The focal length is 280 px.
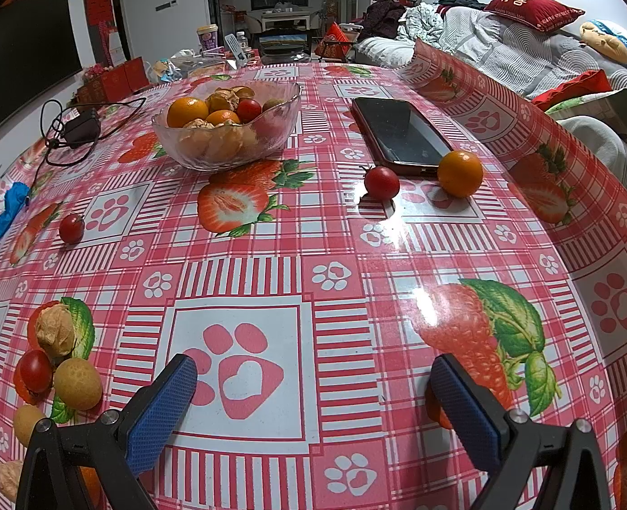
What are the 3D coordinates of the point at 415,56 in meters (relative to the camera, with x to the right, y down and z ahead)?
(0.194, -0.388, 0.411)

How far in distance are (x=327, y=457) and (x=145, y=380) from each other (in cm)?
8.7

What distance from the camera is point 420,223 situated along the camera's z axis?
164mm

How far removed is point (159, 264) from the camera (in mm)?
145

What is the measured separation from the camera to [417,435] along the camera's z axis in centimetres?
8.8

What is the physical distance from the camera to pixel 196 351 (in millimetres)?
112

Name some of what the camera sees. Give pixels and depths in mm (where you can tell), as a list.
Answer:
- cup (209,38)
- black phone (403,130): 232 mm
- blue cloth (6,214)
- glass bowl (229,151)
- cherry tomato (382,182): 168 mm

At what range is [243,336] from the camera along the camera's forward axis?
0.117m

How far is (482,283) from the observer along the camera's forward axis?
5.29 inches

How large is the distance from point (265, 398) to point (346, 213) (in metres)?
0.115

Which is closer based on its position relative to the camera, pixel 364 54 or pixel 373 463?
pixel 373 463

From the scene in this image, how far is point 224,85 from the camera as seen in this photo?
22.7cm

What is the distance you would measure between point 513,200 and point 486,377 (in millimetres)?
158

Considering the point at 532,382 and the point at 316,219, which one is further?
the point at 316,219

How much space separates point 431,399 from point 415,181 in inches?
6.03

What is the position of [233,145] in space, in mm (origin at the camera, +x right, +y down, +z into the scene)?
(-56, -78, 180)

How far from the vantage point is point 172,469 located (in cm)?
7.6

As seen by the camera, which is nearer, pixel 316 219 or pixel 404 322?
pixel 404 322
